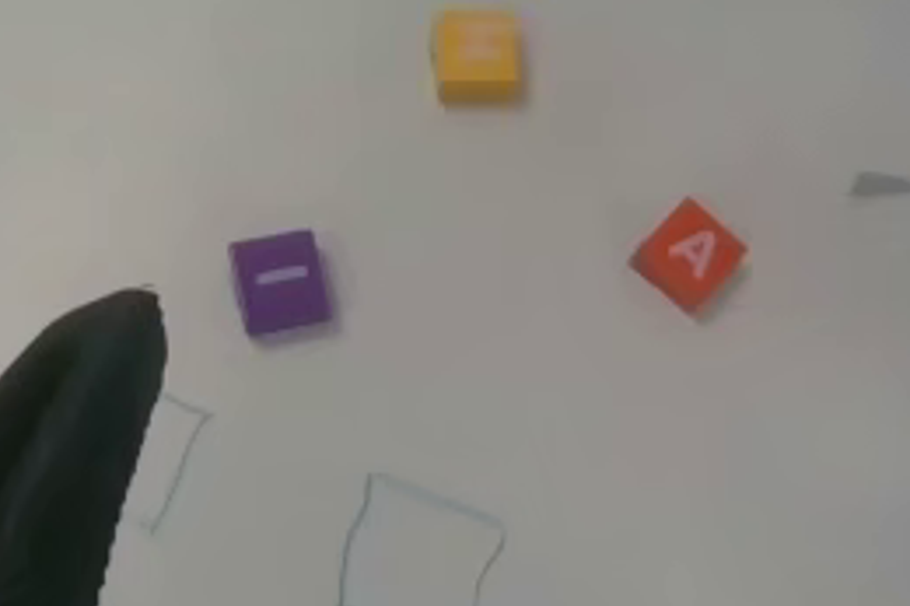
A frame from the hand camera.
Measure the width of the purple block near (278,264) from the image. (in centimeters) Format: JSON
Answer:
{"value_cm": 2.8}
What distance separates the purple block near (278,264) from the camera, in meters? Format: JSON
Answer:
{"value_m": 0.389}
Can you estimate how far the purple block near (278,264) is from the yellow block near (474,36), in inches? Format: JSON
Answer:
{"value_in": 4.5}
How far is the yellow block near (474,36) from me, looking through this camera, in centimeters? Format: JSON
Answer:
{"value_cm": 42.0}
